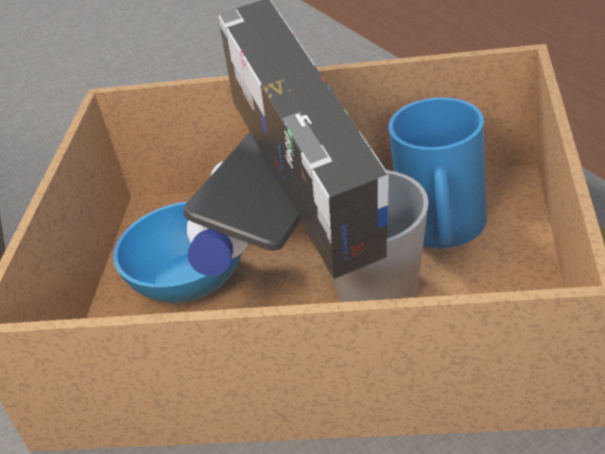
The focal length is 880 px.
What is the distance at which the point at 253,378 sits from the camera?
0.566 metres

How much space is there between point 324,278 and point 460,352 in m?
0.204

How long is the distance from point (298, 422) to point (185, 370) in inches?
3.38

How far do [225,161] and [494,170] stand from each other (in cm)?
26.8

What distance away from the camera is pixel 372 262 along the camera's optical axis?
1.978 ft

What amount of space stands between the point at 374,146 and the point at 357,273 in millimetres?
191

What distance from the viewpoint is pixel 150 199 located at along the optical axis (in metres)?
0.848

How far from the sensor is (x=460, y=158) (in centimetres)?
67.3

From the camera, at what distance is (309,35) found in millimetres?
1068

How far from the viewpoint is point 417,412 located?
0.576m

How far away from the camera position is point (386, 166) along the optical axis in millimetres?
809

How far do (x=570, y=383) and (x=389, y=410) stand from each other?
11.6 cm

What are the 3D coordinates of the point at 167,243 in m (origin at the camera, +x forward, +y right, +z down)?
(0.767, -0.118, 0.014)

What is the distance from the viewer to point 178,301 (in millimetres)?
700

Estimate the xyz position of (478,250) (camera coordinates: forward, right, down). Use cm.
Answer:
(71.7, 14.4, 1.9)

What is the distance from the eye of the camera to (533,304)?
506mm

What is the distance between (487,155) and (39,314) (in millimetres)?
409

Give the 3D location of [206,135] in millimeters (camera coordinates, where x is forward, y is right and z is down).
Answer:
(803, -87, -83)
